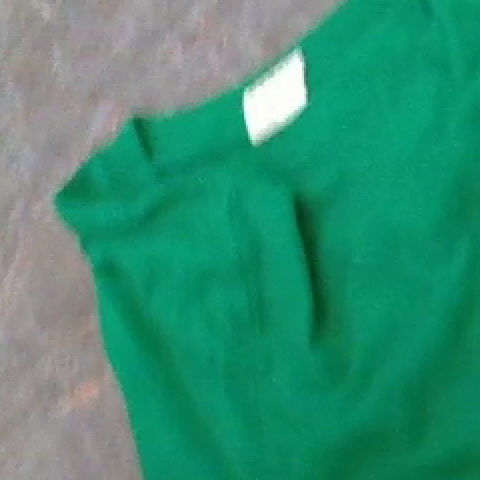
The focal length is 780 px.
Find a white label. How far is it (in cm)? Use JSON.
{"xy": [275, 99], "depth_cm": 30.4}
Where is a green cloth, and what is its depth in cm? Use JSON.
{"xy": [417, 335], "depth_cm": 25.2}
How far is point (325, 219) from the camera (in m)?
0.281
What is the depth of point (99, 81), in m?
0.383
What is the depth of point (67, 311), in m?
0.390
